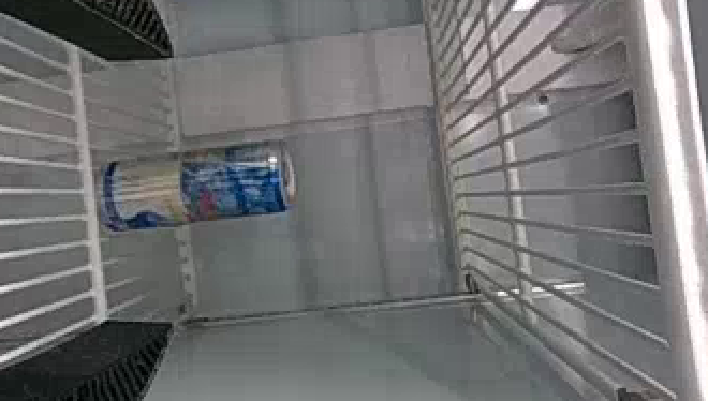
From where the camera stands, is the can at (200, 187) or the point at (1, 176) closer?
a) the point at (1, 176)
b) the can at (200, 187)
b)
How far into the scene is the point at (288, 16), counting from the camera?
a) 10.7 inches
b) 62.8 inches
c) 34.8 inches
d) 19.3 inches
d)
Relative to the camera, is the point at (121, 387) nearer than the point at (74, 61)?
a) Yes
b) No
a)
I want the depth gap: how far behind the point at (638, 110) is the point at (406, 239)?
a) 8.7 inches
b) 5.7 inches
c) 13.5 inches
d) 3.7 inches
c)
camera to the point at (183, 24) distance pls
a) 9.4 inches
b) 19.3 inches
c) 4.6 inches
b)
How far is the point at (406, 239) to the can at (200, 187)?
a) 16.2 inches
b) 3.2 inches
c) 9.4 inches
d) 5.4 inches
c)
